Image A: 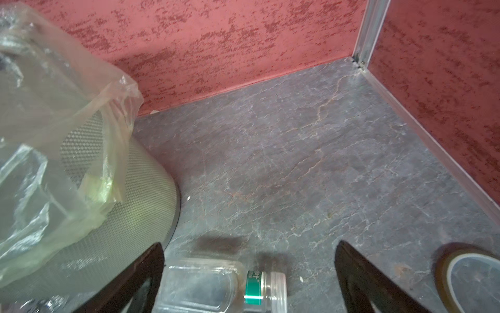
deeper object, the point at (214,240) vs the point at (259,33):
point at (259,33)
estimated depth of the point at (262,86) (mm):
487
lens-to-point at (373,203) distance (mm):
280
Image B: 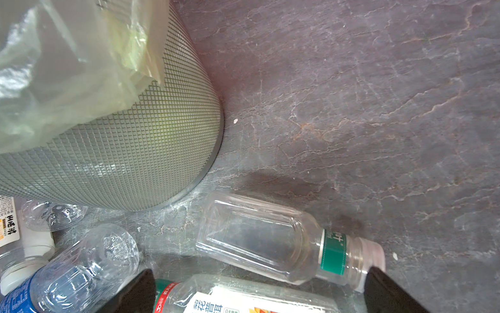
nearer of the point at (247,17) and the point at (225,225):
point at (225,225)
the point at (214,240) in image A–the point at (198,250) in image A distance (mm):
31
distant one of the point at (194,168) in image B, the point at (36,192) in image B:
point at (194,168) in image B
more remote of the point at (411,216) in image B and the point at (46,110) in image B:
point at (411,216) in image B
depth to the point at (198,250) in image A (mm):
294
